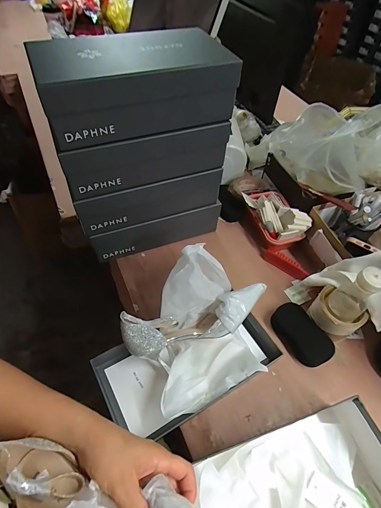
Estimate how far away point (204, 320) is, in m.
0.51
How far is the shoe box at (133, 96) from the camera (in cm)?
49.1
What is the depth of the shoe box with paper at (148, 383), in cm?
52.5
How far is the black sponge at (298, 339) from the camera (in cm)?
57.5
